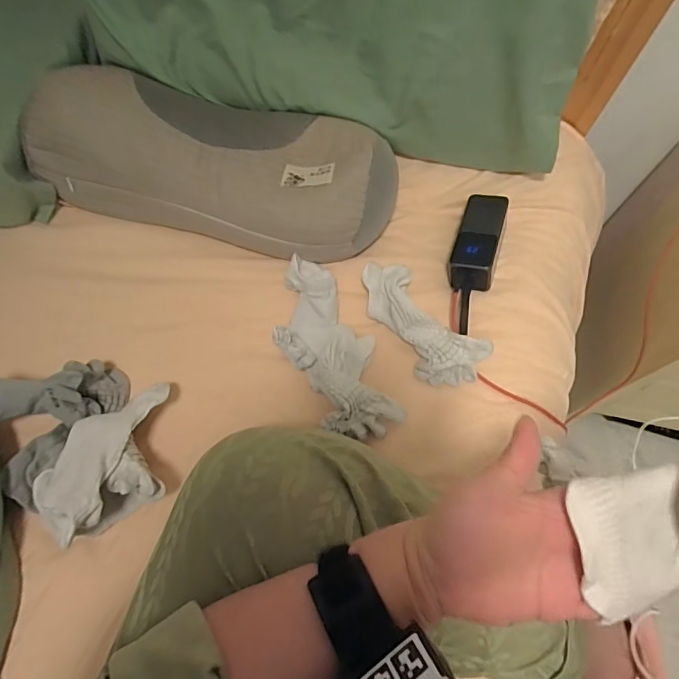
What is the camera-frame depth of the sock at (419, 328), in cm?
55.2
